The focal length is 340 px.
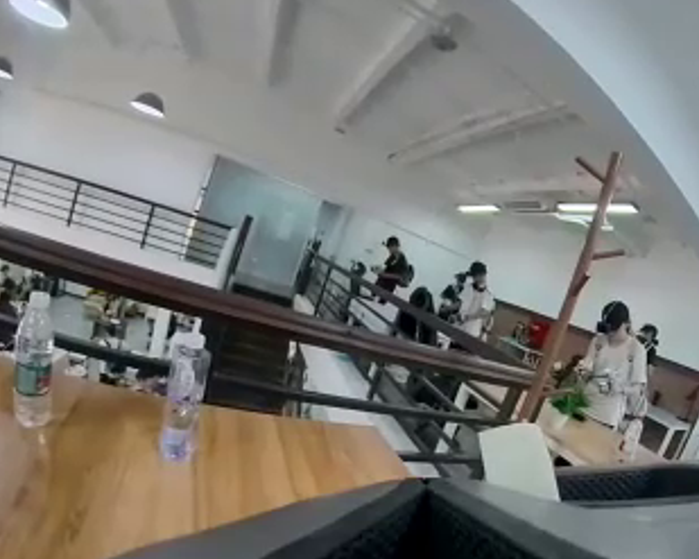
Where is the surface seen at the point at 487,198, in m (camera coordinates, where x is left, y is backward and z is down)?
(-2.219, -5.265, -1.392)

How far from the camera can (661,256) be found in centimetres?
334.4

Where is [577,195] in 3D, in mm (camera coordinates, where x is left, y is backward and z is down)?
(-2901, -3762, -1173)

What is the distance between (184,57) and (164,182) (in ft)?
6.34

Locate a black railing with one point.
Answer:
(50, 265)

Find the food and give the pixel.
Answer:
(519, 460)

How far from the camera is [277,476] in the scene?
579 mm

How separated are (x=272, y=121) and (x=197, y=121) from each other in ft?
3.78

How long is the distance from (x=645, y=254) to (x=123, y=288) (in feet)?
17.39

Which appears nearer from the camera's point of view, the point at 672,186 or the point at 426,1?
the point at 672,186

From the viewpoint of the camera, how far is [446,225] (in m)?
5.90

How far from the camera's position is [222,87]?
5.08m

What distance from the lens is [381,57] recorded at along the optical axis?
377.4cm

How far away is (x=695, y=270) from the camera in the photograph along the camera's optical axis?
288.8 cm

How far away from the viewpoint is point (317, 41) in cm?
392.1

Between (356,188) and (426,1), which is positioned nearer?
(426,1)

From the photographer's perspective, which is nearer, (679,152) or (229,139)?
(679,152)

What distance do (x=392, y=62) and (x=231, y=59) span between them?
104.58 inches

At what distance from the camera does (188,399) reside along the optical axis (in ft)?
1.73
